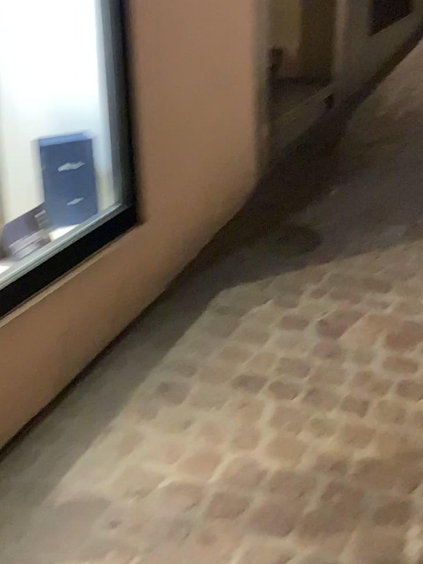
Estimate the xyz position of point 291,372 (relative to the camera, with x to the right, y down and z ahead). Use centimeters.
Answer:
(21, 24, 244)

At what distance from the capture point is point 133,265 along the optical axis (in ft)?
8.87

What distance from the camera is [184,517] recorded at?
6.34ft

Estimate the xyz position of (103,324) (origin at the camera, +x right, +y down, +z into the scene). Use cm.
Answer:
(-30, 12, 257)

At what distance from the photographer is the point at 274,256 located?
3.12 metres

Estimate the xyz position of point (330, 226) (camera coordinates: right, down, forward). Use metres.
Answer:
(0.43, -0.20, 3.30)

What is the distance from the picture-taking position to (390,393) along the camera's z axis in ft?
7.63

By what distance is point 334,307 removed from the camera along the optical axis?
9.06ft

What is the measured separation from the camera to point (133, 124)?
2632 millimetres

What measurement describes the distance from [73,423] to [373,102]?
2955 mm

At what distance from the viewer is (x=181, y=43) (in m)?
2.84

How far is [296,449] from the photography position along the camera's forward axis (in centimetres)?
213

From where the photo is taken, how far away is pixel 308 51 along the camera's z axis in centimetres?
453
